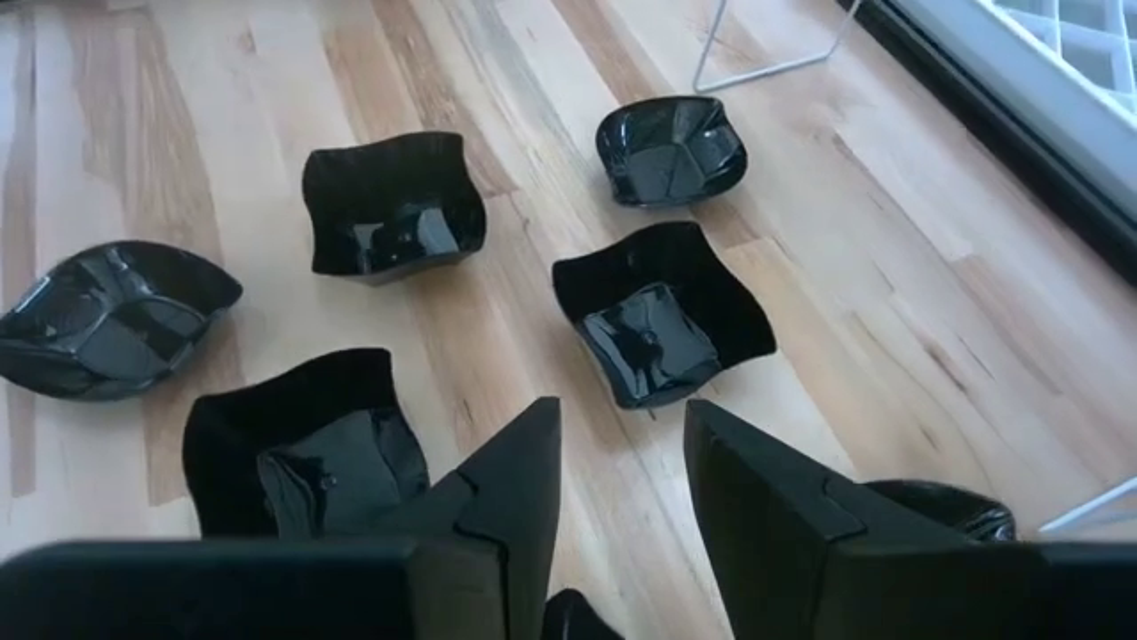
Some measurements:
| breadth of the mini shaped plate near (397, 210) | 8.4 cm |
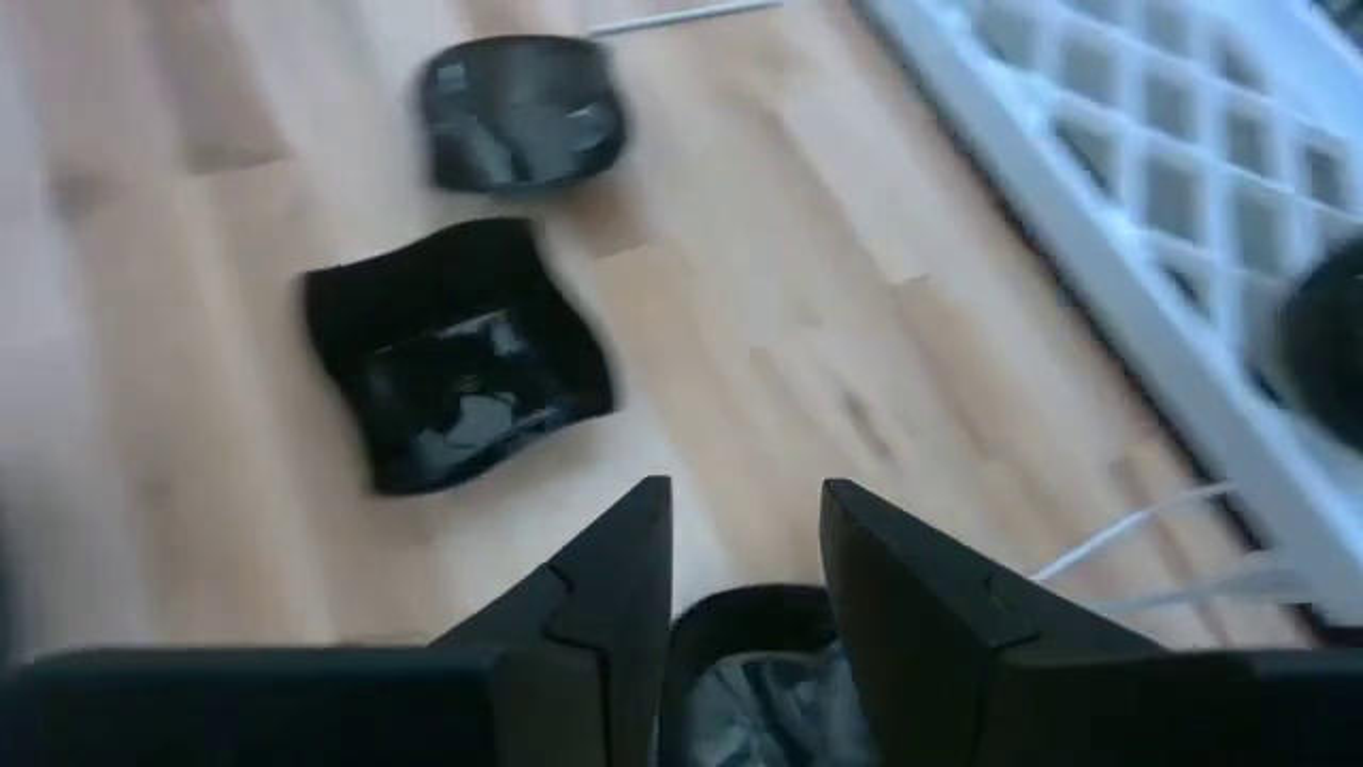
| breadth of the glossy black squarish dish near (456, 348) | 8.2 cm |
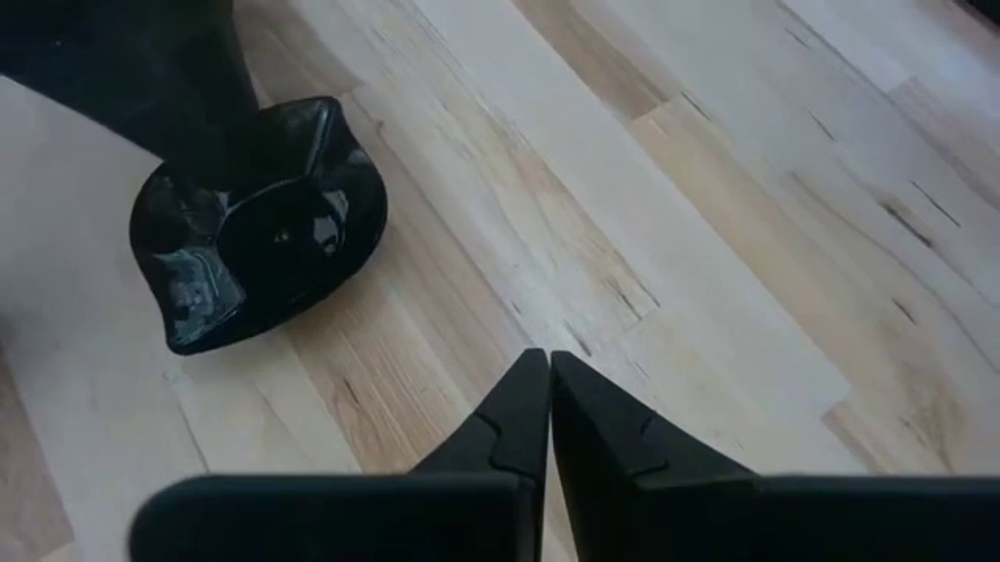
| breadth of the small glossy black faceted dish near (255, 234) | 5.4 cm |
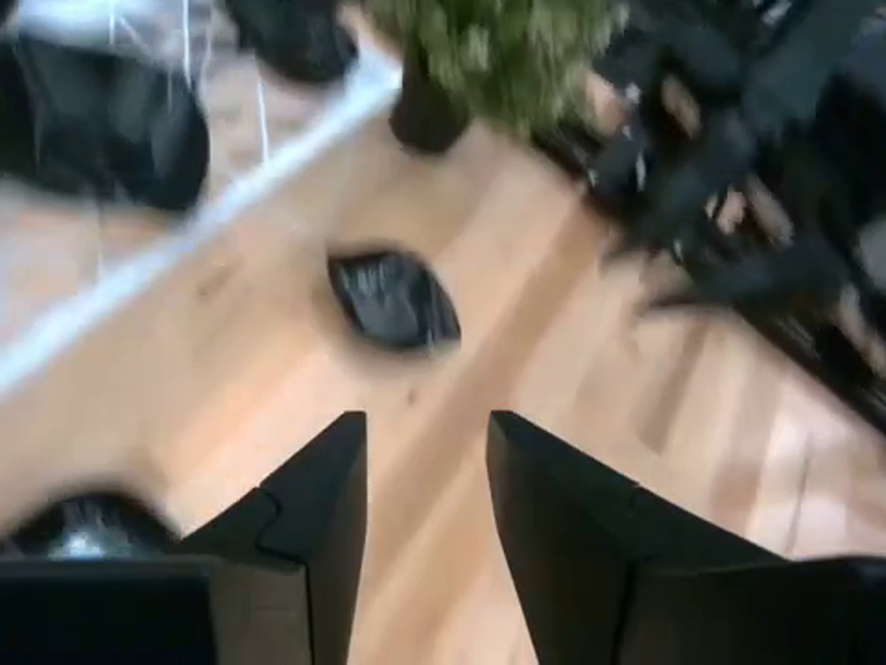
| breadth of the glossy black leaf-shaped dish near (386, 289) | 8.4 cm |
